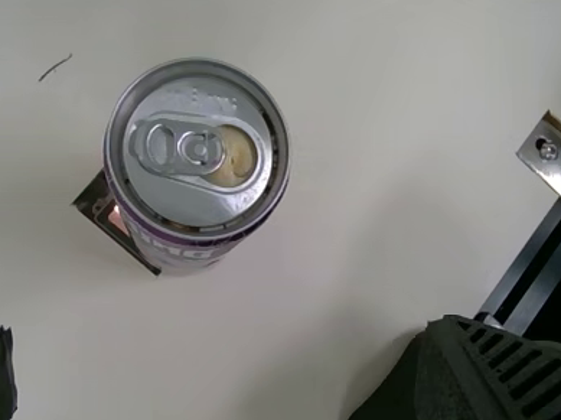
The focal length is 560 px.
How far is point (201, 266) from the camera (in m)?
0.31
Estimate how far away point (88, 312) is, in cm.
30.5
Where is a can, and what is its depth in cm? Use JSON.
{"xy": [198, 139], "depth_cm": 16.6}
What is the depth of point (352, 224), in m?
0.33
